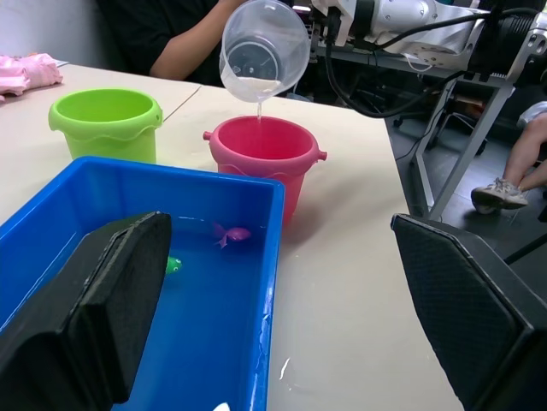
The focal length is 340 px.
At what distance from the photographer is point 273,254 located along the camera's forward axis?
0.245 metres

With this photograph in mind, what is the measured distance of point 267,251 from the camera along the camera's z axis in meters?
0.247

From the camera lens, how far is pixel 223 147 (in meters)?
0.341

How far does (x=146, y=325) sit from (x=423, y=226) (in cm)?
7.2

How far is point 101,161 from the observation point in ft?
1.016

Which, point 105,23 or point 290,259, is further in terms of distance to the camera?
point 105,23

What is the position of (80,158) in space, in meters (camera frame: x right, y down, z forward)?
(-0.173, -0.043, 0.307)

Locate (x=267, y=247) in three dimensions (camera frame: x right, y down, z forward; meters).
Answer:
(-0.002, 0.031, 0.250)

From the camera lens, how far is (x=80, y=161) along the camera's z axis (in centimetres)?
30.4

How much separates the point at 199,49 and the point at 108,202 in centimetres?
65.6

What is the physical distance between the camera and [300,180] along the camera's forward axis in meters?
0.366

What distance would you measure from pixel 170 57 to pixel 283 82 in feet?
1.906

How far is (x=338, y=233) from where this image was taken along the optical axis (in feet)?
1.287

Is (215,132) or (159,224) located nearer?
(159,224)

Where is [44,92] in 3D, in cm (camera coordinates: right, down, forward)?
(-43.4, -21.9, 64.4)

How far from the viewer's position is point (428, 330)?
0.272 feet

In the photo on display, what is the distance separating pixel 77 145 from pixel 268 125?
0.213 metres

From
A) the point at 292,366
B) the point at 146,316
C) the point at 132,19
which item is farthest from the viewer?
the point at 132,19

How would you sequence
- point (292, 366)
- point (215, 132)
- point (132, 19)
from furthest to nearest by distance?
point (132, 19) → point (215, 132) → point (292, 366)

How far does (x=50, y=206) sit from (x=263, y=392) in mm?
220

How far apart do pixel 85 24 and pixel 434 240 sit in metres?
1.023

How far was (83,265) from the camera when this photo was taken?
0.208 feet

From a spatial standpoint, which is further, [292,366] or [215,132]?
[215,132]
